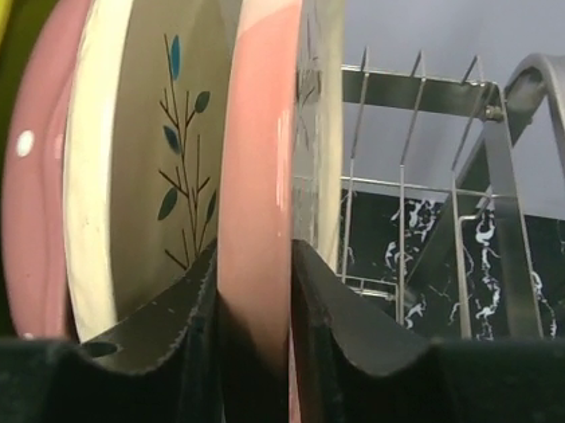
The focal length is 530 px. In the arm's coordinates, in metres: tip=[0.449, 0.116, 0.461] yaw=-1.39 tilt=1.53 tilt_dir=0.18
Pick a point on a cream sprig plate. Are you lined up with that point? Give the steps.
Cream sprig plate: at (145, 124)
Spot straight below the gripper: (258, 251)
Gap right in the picture ≈ -0.027 m
Gap up in the picture ≈ 0.015 m
Picture right, in the arm's axes = (cos(yaw), sin(yaw)) = (cos(-1.39), sin(-1.39)) = (0.180, -0.984)
Picture up, in the arm's axes = (-sin(yaw), cos(yaw)) = (0.984, 0.180)
Move = gap right × picture right + gap up × picture up = -0.027 × (0.180, -0.984) + 0.015 × (0.984, 0.180) = (0.010, 0.029) m
Target = tip + move = (0.449, 0.116) + (0.010, 0.029) = (0.459, 0.145) m
Distance to move = √(0.010² + 0.029²) = 0.031 m
Lined up (within 0.02 m)? 0.031 ≥ 0.02, so no
